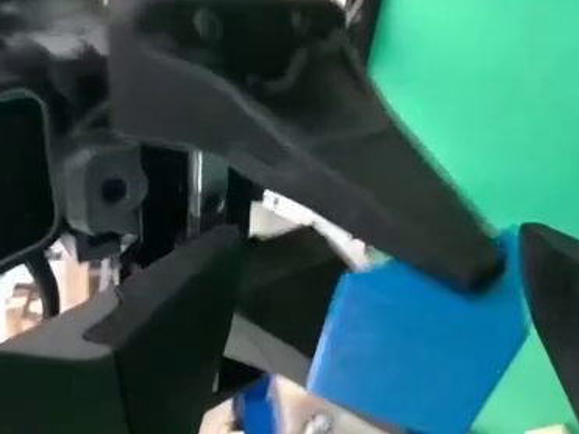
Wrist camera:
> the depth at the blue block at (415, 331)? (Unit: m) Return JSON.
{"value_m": 0.080}
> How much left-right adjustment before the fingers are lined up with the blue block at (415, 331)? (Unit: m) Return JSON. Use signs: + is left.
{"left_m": -0.003}
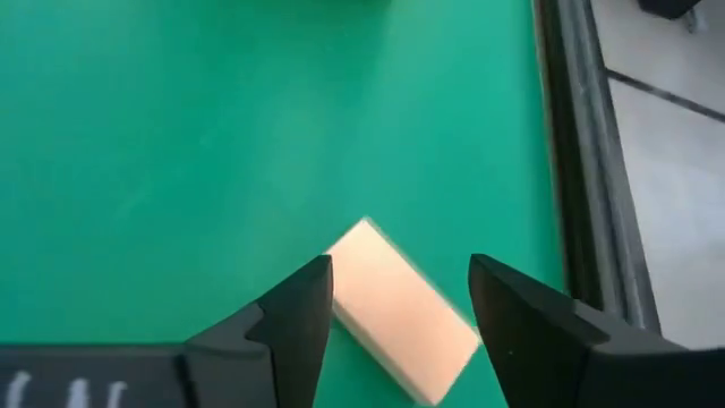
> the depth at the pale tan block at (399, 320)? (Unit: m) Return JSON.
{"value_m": 0.132}
